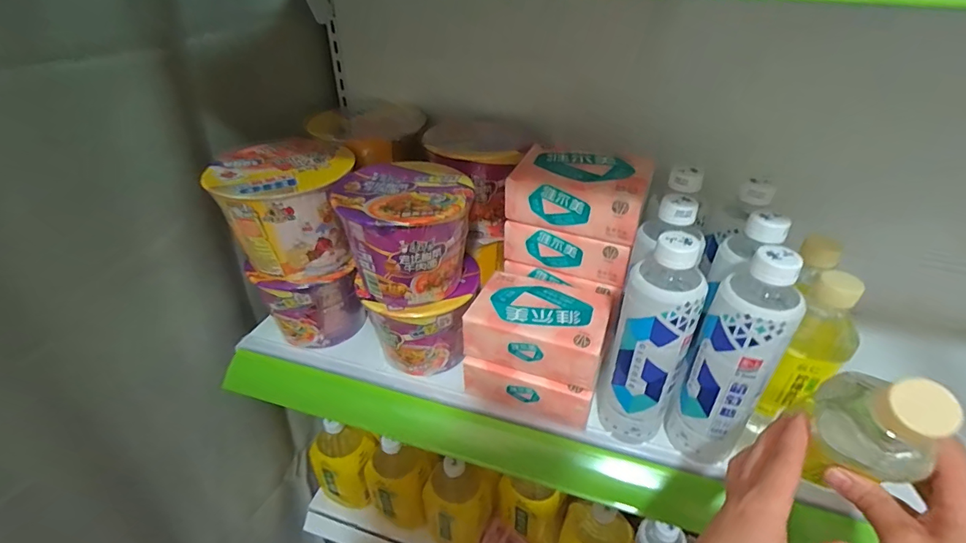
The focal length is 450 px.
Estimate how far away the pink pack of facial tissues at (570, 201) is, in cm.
47.1
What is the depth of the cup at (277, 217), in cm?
50.1
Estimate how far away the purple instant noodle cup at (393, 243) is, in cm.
46.3
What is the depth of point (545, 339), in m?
0.440
